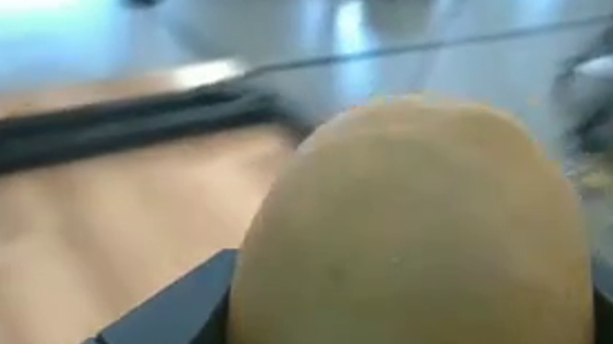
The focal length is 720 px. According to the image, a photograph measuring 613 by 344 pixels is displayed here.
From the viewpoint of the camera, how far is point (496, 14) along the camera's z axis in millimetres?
4326

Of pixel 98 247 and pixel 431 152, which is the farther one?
pixel 98 247

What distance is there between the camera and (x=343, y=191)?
0.08m

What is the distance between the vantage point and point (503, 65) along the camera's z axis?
356.6cm

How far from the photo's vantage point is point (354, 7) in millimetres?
4264

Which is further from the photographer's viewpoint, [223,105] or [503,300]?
[223,105]

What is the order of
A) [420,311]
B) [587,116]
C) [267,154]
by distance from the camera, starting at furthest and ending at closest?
[587,116]
[267,154]
[420,311]

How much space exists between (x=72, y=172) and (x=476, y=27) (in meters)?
3.73

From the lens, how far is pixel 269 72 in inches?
129.20

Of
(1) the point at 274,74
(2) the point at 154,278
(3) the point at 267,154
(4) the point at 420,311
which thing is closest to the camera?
(4) the point at 420,311

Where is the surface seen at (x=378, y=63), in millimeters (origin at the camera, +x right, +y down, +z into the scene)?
(356, -530, 3479)

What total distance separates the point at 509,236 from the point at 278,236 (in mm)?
26

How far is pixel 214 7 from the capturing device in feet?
13.37

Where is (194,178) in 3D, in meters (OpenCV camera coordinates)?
(-0.100, 0.006, 0.658)

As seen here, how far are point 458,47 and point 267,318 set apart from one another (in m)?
3.84

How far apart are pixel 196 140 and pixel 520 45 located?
3458 millimetres

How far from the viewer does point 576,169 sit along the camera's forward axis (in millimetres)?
2577

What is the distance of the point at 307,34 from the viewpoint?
149.42 inches

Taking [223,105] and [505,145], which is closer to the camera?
[505,145]

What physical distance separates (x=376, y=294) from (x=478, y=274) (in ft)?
0.04

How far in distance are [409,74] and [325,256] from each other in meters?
3.39

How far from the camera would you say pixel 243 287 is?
8.5 cm

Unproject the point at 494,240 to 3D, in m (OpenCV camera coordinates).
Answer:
(0.020, 0.007, 0.077)
